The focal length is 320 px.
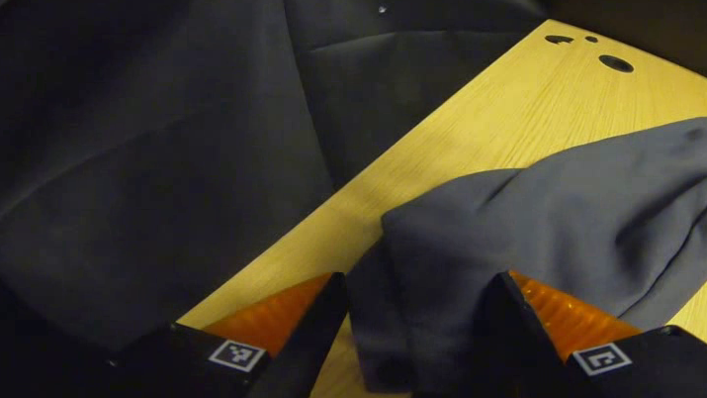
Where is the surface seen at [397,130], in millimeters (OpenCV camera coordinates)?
(82, -147, 579)

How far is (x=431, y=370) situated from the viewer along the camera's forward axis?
0.132 meters

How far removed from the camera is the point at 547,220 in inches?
6.67

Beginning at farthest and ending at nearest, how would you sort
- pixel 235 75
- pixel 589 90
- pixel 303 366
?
pixel 235 75, pixel 589 90, pixel 303 366

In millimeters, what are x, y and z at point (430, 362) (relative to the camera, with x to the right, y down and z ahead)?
(31, 93, 134)

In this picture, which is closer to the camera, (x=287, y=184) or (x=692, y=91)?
(x=692, y=91)

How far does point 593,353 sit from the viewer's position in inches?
2.62

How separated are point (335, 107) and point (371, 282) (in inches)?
16.73

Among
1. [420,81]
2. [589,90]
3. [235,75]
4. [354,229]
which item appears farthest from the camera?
[420,81]

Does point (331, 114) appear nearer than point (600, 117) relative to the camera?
No

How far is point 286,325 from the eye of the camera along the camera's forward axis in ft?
0.390

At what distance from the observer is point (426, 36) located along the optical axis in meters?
0.453

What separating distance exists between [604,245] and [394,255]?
13.2 centimetres

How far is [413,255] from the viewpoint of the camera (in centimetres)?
17.2

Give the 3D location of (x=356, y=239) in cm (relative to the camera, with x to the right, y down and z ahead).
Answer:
(0.1, 3.0, 20.6)

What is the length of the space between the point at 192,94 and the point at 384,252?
391 millimetres

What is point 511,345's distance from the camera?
10.9cm

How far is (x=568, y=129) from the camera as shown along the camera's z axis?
23.4cm

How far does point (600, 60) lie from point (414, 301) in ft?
1.420

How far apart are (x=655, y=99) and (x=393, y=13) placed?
1.385 ft

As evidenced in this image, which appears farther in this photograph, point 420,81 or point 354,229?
point 420,81

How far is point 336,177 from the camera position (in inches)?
24.70

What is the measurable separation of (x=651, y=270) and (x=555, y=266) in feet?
0.216
